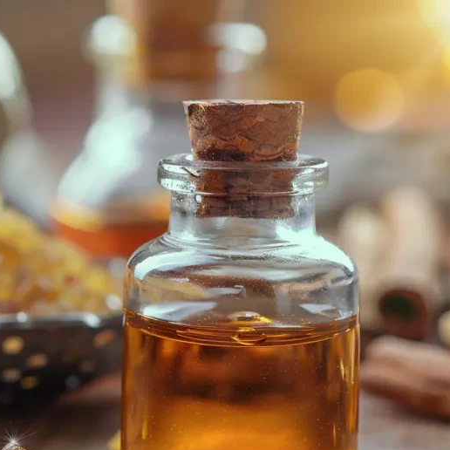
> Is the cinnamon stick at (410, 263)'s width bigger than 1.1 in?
Nope.
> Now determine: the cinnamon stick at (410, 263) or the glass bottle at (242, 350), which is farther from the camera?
cinnamon stick
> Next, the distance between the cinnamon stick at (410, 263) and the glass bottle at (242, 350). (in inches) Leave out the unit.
6
